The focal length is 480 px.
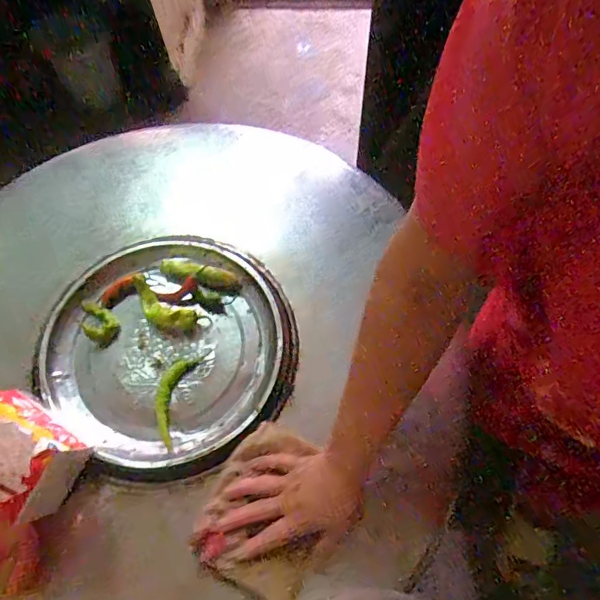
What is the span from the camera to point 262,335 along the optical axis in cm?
61.5

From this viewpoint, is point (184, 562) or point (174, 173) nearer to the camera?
point (184, 562)

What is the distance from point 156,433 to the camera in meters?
0.56

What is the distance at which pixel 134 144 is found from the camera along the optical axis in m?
0.77

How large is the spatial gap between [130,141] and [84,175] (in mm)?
92

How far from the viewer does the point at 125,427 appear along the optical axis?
562mm

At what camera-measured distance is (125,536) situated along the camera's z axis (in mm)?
507

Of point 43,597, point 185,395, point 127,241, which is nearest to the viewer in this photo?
point 43,597

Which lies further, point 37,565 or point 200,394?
point 200,394

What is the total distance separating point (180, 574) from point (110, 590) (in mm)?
71

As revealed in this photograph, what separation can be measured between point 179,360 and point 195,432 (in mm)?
94

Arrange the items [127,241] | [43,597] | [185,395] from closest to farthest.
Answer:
1. [43,597]
2. [185,395]
3. [127,241]

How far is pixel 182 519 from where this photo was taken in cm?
51.8

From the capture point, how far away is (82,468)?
51.9 cm

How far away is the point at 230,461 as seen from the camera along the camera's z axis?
1.768 feet

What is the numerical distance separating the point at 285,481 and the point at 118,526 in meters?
0.18

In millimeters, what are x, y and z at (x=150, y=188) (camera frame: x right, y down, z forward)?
(-234, -175, 744)

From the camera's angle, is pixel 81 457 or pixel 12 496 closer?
pixel 12 496

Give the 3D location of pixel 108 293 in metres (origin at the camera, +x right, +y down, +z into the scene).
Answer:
(-0.255, -0.009, 0.633)

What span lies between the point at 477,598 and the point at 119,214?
662 mm

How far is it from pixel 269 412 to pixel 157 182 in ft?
1.36

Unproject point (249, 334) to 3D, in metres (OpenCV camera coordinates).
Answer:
(-0.066, 0.045, 0.619)

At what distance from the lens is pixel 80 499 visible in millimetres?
509
